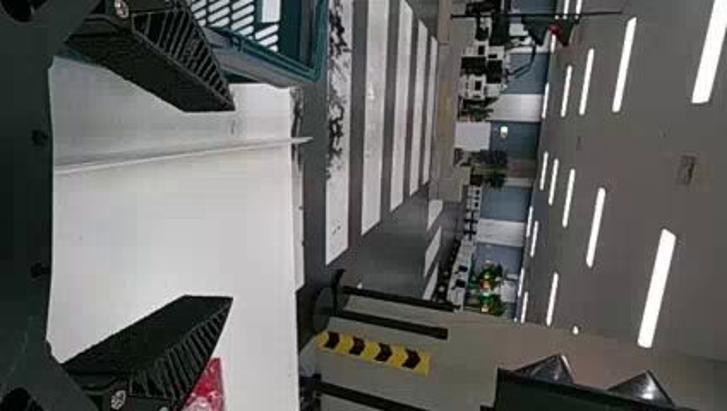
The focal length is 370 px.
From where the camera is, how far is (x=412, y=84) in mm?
4568

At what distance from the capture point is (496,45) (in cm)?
885.7

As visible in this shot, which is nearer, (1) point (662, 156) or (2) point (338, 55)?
(2) point (338, 55)

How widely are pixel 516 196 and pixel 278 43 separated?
14473 mm

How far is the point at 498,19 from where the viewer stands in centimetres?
860.8

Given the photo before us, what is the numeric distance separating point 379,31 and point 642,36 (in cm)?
380.3

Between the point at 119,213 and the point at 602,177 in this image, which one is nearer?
the point at 119,213

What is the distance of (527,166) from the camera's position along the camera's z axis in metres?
13.36

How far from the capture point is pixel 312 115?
2238 millimetres

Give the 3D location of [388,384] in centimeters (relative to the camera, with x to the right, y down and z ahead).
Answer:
(16.5, 121.3, 247.8)

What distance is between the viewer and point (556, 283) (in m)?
7.99

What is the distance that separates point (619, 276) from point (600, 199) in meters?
1.44

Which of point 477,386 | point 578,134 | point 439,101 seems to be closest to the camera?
point 477,386

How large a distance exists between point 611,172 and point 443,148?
8.820ft

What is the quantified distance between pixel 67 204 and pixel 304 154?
191.6 cm

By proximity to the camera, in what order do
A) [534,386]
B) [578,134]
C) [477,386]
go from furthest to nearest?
[578,134]
[477,386]
[534,386]

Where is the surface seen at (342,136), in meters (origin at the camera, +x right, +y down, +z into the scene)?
(-0.156, -0.488, 2.683)

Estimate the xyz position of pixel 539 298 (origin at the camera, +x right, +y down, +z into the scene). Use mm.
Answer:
(4550, 2474, 9596)

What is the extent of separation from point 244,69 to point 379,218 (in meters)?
3.58

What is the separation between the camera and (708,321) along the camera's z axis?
271.8 centimetres

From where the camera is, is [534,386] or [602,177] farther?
[602,177]

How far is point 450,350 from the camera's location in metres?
2.53

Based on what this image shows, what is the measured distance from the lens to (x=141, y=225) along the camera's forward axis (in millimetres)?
354
